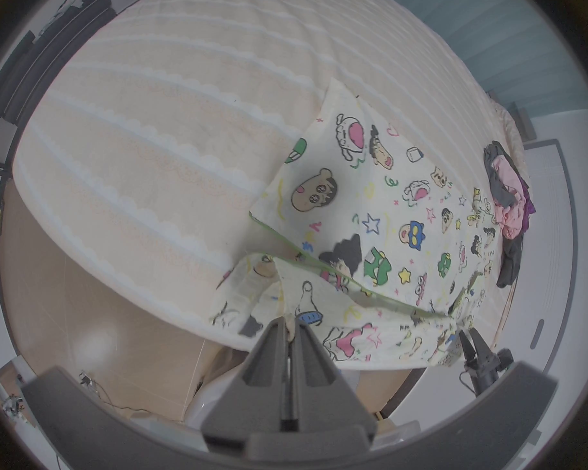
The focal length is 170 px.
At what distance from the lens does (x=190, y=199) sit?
0.14m

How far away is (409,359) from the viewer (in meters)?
0.21

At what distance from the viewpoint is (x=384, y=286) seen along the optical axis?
18.8 centimetres

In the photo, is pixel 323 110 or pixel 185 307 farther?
pixel 323 110

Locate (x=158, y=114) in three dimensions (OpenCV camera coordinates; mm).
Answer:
(-148, -134, 127)

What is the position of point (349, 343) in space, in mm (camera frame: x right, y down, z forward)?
(65, 124, 167)

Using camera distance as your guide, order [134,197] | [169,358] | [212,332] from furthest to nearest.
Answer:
[169,358], [212,332], [134,197]

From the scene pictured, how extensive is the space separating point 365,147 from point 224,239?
0.17 meters

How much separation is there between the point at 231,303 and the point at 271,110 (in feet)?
0.66

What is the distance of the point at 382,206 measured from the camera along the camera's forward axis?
189 millimetres

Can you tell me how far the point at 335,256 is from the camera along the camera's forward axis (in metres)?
0.16

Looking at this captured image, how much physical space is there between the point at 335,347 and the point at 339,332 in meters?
0.02

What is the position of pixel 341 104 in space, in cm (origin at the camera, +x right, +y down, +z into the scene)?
(5.5, -14.7, 15.6)

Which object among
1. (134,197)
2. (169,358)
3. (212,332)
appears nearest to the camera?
(134,197)

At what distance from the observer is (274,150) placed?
0.527 ft

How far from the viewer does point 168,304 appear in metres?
0.14

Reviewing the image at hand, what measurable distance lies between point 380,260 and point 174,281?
23.0 cm

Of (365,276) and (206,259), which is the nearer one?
(206,259)

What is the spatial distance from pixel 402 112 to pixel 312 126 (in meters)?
0.18

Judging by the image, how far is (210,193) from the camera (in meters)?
0.15

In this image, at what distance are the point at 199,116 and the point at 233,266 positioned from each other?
16.1 cm

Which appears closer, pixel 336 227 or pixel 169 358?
pixel 336 227

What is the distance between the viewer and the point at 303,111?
166mm
